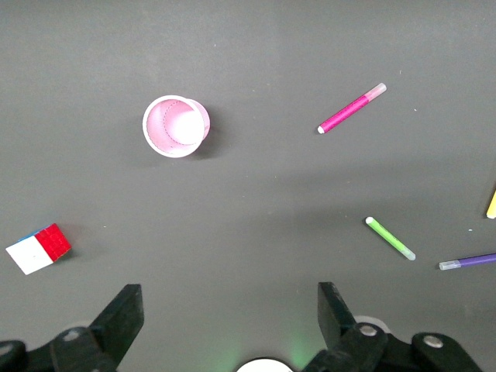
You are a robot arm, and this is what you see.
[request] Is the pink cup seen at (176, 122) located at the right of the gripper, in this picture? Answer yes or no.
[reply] no
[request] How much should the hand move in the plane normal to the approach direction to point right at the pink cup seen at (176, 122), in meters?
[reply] 0.120 m left, then 0.148 m up.
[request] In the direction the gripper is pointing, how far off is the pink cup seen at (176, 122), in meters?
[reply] 0.376 m forward.
